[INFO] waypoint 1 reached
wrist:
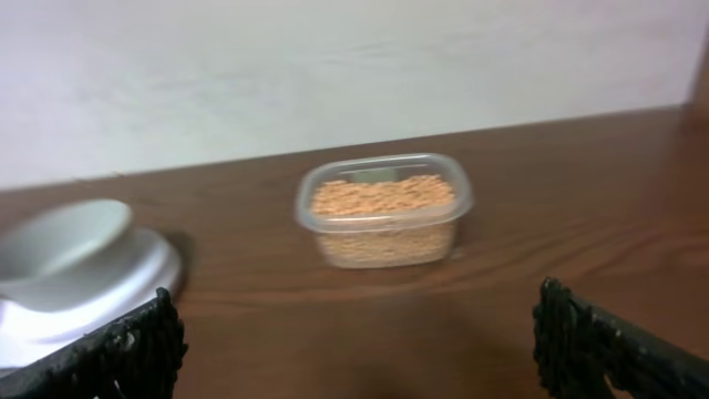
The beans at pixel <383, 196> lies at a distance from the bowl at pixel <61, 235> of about 32.7 cm.
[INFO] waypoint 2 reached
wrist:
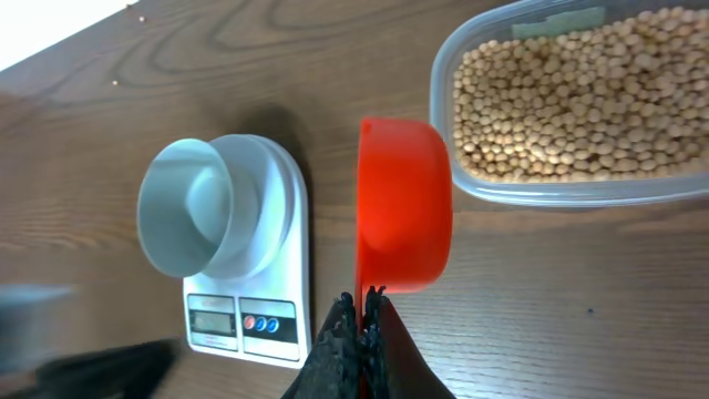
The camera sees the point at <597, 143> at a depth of 20.2 cm.
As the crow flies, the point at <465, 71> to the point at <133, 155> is 44.6 cm.
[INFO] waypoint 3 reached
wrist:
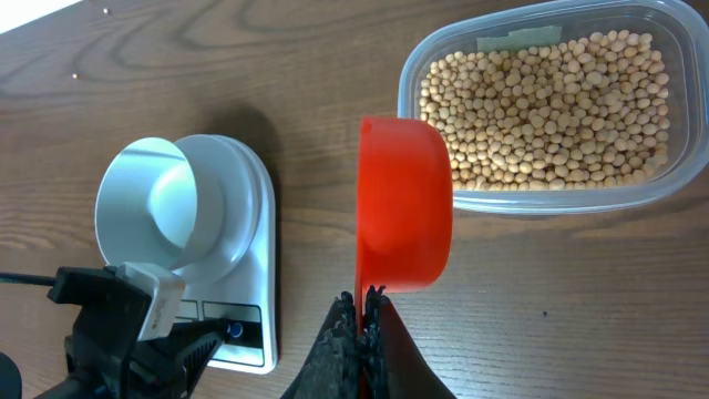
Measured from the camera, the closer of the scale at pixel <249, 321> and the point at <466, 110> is the point at <466, 110>.
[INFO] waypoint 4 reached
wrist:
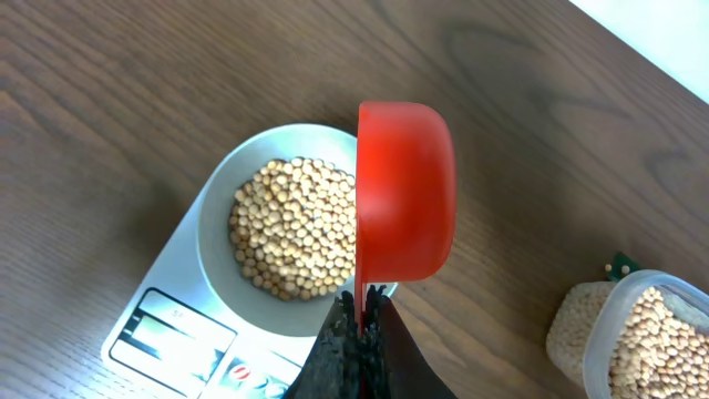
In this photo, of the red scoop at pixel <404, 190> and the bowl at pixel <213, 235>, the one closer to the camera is the red scoop.
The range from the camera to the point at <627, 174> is 34.7 cm.
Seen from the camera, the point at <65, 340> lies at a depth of 24.6 cm.
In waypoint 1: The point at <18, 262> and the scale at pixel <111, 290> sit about 10.2 cm from each other.
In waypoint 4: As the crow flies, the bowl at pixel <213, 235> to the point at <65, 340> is 14.8 cm.
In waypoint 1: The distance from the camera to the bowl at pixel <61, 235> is 35.9 cm.
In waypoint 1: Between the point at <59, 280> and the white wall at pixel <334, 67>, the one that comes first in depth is the point at <59, 280>.
